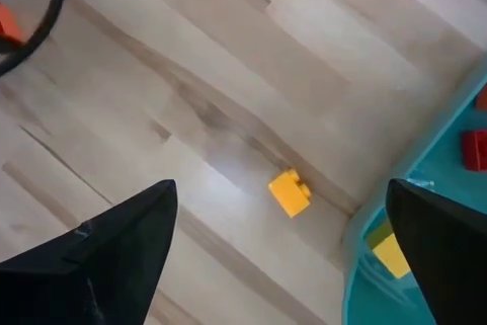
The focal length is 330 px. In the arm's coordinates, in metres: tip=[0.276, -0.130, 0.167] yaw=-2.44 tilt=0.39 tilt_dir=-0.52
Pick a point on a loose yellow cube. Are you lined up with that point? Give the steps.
Loose yellow cube: pixel (290, 192)
Where the gripper would land: (300, 162)
Offset right in the image ≈ -0.007 m
Offset up in the image ≈ -0.021 m
Image right, in the arm's axes = (cos(yaw), sin(yaw)) = (cos(-2.44), sin(-2.44)) = (-0.764, -0.645)
Image up, in the arm's axes = (-sin(yaw), cos(yaw)) = (0.645, -0.764)
Move = offset right * image right + offset up * image up = -0.007 * (-0.764, -0.645) + (-0.021) * (0.645, -0.764) = (-0.008, 0.021) m
Target = tip + move = (0.276, -0.130) + (-0.008, 0.021) = (0.268, -0.109) m
Distance to move = sqrt((-0.008)^2 + 0.021^2) = 0.022 m
Lined up (within 0.02 m)? 0.022 >= 0.02, so no
